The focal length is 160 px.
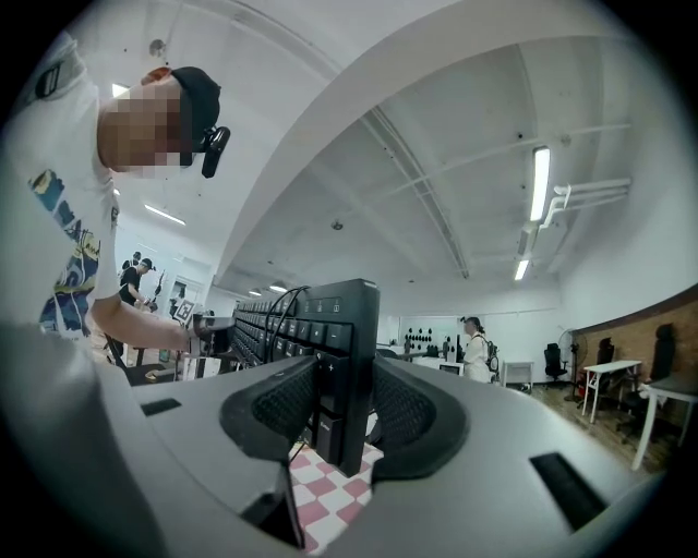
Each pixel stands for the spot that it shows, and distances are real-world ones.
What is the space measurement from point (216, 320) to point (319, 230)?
3883 mm

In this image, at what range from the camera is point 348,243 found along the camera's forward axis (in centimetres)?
442.4

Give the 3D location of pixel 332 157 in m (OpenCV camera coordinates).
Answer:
(-0.233, -1.801, 2.162)

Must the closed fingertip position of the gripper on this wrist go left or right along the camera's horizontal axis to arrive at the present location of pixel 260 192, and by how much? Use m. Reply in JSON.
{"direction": "left", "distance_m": 0.693}

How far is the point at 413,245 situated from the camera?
408.1 centimetres

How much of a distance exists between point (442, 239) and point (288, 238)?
13.129ft

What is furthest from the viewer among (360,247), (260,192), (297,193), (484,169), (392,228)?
(360,247)

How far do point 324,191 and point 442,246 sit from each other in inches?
124.15

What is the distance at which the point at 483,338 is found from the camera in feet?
5.658

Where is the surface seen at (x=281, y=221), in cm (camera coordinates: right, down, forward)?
(-159.4, -134.0, 374.3)

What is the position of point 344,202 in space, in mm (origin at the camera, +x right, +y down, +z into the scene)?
(-68, -1456, 3046)

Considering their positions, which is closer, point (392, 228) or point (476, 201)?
point (476, 201)

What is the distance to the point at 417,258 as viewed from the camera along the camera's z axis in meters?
4.695

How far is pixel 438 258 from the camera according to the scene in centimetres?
447.3

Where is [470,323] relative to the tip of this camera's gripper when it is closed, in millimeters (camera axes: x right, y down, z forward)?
(1727, 596, 1842)

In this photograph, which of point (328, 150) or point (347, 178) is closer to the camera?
point (328, 150)

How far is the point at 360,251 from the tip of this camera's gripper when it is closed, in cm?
474.5

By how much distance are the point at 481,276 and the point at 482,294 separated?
645 millimetres

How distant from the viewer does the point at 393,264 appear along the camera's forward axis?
5242mm

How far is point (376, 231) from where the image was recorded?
3739 mm

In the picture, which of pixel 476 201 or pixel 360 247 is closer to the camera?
pixel 476 201

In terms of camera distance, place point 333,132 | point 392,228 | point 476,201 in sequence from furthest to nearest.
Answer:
point 392,228, point 476,201, point 333,132

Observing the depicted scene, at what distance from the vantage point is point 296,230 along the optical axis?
404.8 cm

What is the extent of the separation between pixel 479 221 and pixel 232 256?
478.1 cm

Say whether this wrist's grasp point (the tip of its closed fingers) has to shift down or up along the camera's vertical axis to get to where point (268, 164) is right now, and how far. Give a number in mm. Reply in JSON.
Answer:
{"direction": "up", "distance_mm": 787}

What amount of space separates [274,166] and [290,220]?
9.801 ft

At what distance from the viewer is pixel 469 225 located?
285.2 cm
